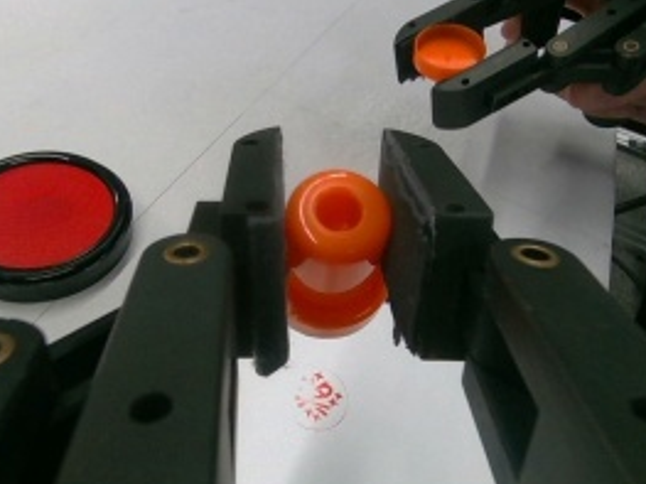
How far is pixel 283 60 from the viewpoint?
1.061 ft

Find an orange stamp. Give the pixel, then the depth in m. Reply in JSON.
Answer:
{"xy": [337, 254], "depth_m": 0.099}

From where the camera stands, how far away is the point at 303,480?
0.171m

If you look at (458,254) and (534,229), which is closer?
(458,254)

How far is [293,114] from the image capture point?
0.956ft

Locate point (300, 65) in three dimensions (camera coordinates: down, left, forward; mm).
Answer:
(-109, 14, 325)

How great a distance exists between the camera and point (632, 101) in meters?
0.230

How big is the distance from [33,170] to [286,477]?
0.155 metres

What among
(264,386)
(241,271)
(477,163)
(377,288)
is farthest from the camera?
(477,163)

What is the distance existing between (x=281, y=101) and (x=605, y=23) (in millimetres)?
162

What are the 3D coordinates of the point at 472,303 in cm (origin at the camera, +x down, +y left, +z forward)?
(0.9, -2.3, 8.4)

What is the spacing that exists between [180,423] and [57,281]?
156 millimetres

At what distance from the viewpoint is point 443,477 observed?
0.182 meters

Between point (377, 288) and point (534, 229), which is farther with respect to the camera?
point (534, 229)

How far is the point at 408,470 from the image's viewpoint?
18.1 centimetres

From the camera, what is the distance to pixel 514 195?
286 millimetres

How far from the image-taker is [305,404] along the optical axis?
187 mm

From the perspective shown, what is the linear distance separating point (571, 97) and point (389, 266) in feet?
0.568
